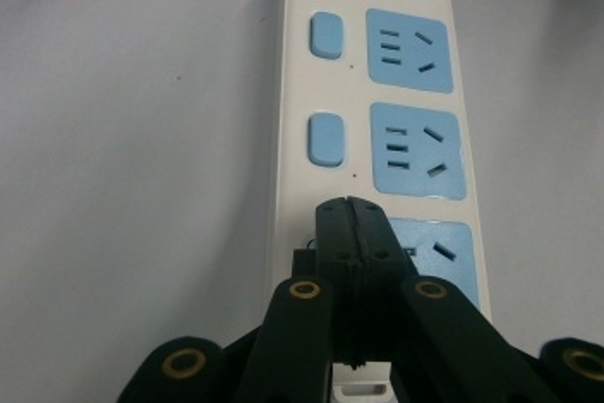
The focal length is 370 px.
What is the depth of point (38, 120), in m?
0.137
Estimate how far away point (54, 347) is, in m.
0.118
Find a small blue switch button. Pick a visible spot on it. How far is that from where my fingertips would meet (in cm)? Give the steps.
Where the fingertips would meet: at (342, 230), depth ≈ 11.4 cm
Small blue switch button: at (326, 138), depth ≈ 12.4 cm
Forward = object depth − fingertip depth = 12.4 − 11.4 = 1.0 cm
Right of the fingertips ≈ -0.4 cm
Down from the fingertips ≈ -3.0 cm
Total distance = √(forward² + right² + down²) = √(1.0² + (-0.4)² + (-3.0)²) = 3.2 cm
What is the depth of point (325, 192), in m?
0.120
